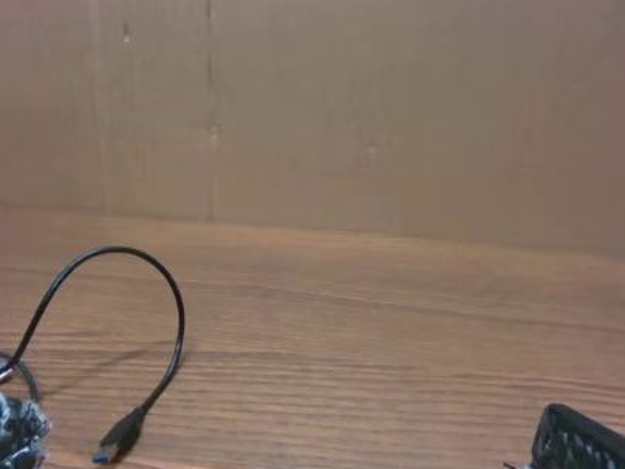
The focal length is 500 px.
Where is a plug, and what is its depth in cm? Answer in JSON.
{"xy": [119, 438], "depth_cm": 32.0}
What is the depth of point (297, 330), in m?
0.440
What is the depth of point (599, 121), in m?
0.549
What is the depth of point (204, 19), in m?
0.558
